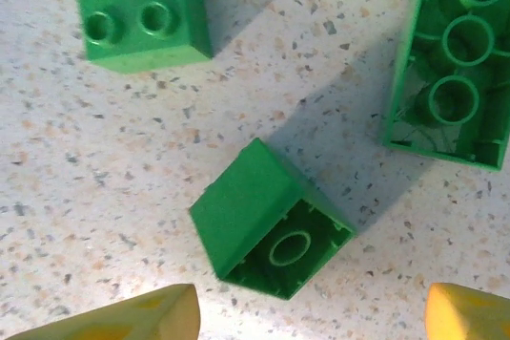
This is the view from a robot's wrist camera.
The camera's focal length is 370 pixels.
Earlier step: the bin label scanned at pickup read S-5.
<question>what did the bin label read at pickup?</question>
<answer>It read S-5.</answer>
<question>Tell me how to nudge the arm so it's aiming right at the small green brick at (x=272, y=237). [millimeters]</question>
<answer>11 left; 7 up</answer>
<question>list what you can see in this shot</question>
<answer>Three green toy bricks on a speckled light surface, plus two yellow-orange gripper fingertips at the bottom edge.</answer>
<question>How far forward is the small green brick at (x=272, y=237), measured from the fingertips along where the gripper points in millimeters?</question>
<answer>18</answer>
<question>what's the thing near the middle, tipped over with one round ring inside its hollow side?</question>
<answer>It's a green toy building brick lying on its side.</answer>
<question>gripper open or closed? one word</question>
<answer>Open</answer>
